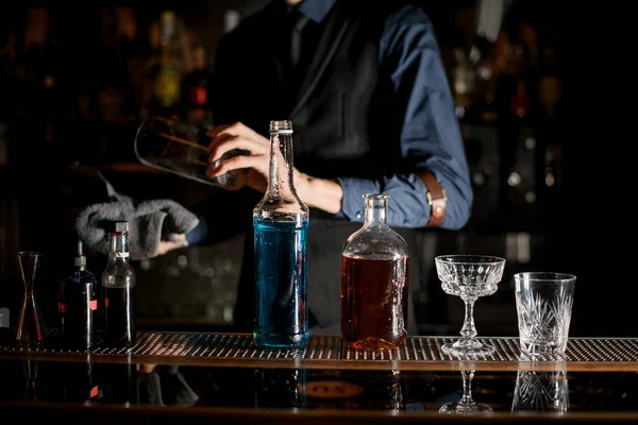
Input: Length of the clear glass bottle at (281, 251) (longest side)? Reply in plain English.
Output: The overall length of the clear glass bottle at (281, 251) works out to 1.0 feet.
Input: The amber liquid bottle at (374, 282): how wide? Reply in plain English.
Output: The width of the amber liquid bottle at (374, 282) is 0.3 feet.
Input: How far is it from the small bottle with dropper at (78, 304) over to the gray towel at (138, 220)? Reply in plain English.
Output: The distance separating the small bottle with dropper at (78, 304) and the gray towel at (138, 220) is roughly 0.6 feet.
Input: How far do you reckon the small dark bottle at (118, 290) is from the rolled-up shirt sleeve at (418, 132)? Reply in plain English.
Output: Taking depth into account, the small dark bottle at (118, 290) and the rolled-up shirt sleeve at (418, 132) are 2.1 feet apart.
